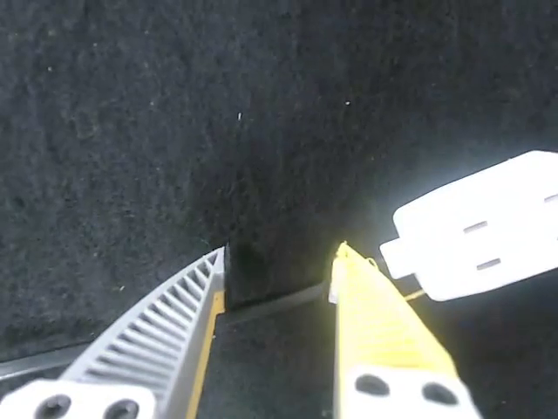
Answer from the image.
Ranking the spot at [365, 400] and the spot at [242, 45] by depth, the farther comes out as the spot at [242, 45].
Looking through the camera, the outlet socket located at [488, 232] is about eleven centimetres away.
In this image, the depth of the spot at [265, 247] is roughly twelve centimetres.
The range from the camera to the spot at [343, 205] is twelve centimetres.
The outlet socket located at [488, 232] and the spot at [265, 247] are six centimetres apart.
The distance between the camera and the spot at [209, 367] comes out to thirteen centimetres.
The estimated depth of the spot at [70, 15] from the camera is eleven centimetres.
